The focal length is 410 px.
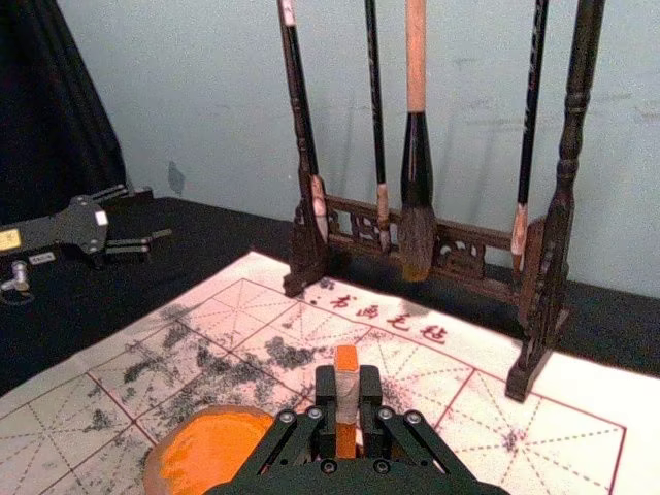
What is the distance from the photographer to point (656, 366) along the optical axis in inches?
11.90

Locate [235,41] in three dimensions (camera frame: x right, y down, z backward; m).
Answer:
(-0.130, -0.293, -0.573)

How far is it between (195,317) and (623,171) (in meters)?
0.44

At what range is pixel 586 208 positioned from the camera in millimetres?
378

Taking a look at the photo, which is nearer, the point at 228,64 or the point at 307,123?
the point at 307,123

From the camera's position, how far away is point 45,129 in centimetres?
85.6

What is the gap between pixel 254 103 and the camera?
60.2cm

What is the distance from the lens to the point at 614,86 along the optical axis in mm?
328

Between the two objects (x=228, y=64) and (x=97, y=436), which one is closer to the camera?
(x=97, y=436)

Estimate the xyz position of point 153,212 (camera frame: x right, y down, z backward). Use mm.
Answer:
(-340, -68, -789)

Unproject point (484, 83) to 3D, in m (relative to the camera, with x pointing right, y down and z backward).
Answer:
(0.153, -0.161, -0.393)

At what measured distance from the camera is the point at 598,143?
1.151ft

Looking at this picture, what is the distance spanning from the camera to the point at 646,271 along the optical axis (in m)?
0.37

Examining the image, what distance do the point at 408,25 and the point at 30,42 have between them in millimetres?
872

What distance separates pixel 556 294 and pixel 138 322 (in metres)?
0.42

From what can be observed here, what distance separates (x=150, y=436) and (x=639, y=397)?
1.178 ft

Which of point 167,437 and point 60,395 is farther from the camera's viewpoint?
point 60,395

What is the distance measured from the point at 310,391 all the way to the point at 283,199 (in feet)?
1.24

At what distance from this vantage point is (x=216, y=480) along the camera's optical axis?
0.25 meters

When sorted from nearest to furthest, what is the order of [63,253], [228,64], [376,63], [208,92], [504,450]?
1. [504,450]
2. [376,63]
3. [63,253]
4. [228,64]
5. [208,92]

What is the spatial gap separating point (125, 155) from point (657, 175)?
0.96m

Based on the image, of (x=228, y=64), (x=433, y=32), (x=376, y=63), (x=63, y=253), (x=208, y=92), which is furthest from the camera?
(x=208, y=92)

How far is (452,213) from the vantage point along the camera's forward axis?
47.1 centimetres
